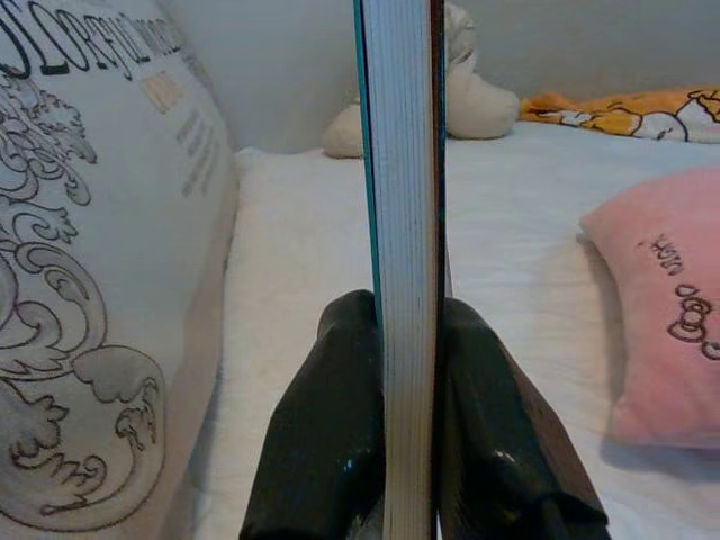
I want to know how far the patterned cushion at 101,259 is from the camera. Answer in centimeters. 29.1 centimeters.
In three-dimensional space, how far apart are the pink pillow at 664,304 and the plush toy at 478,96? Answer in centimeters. 83.9 centimeters.
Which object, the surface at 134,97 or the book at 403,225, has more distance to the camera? The surface at 134,97.
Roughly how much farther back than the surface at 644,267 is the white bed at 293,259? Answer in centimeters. 23.3 centimeters.
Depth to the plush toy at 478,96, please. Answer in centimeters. 105.5 centimeters.
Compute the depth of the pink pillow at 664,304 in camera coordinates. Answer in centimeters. 33.3 centimeters.
